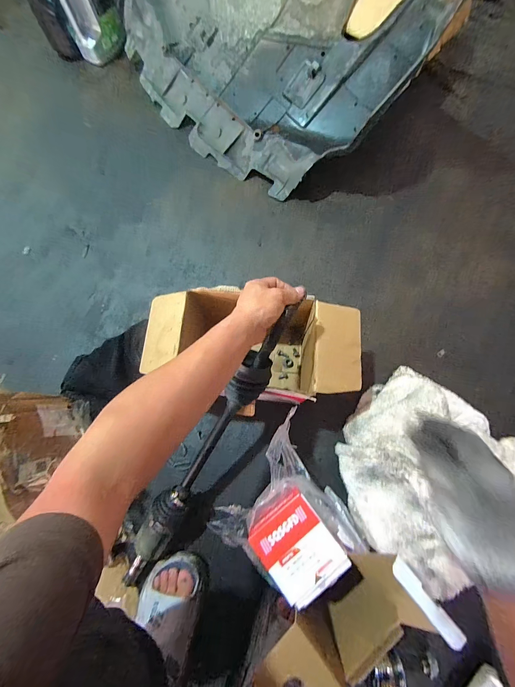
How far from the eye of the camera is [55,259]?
2.825 feet

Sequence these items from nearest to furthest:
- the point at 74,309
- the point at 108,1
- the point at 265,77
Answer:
the point at 74,309, the point at 265,77, the point at 108,1

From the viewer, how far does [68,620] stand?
7.46 inches

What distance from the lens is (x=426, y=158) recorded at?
940 mm

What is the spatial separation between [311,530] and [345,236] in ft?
2.443

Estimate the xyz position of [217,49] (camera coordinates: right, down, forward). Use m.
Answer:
(-0.132, -0.980, 0.946)

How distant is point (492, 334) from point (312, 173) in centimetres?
66.2

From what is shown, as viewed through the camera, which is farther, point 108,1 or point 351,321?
point 108,1

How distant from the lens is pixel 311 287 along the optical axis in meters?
0.815

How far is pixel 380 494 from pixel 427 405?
7.80 inches

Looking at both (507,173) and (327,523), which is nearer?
(327,523)

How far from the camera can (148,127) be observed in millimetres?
985

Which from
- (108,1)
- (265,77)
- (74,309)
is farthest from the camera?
(108,1)

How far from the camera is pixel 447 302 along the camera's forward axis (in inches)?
29.98

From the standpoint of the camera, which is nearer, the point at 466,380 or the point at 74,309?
the point at 466,380

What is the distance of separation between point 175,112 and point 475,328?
3.833 feet

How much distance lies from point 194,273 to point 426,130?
92.9 centimetres

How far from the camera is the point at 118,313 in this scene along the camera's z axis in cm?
80.8

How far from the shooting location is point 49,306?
0.839 metres

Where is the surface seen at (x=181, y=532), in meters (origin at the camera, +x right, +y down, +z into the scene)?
(-0.172, 0.427, 0.641)

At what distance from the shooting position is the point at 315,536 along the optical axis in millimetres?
455

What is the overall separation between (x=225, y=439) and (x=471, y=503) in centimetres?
53.2

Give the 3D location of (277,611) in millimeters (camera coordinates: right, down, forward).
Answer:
(40, 524, 555)
